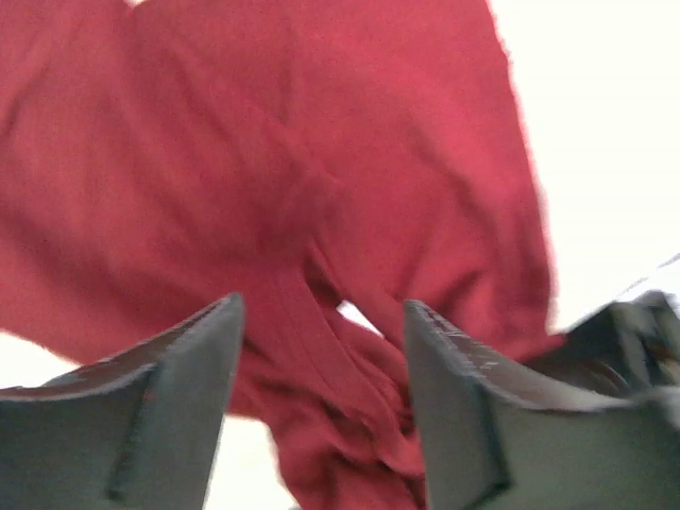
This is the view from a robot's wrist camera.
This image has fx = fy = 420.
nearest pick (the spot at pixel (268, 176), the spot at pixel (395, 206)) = spot at pixel (268, 176)
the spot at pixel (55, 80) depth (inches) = 8
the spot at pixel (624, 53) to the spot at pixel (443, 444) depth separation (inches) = 12
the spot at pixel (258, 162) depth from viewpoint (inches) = 9
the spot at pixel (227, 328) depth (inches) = 5
